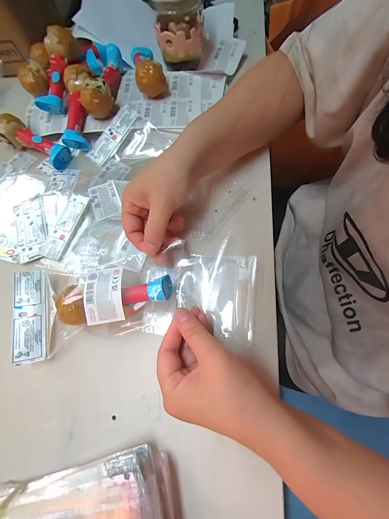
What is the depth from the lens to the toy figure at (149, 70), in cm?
36.8
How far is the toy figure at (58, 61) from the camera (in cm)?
36.4
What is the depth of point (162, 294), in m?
0.229
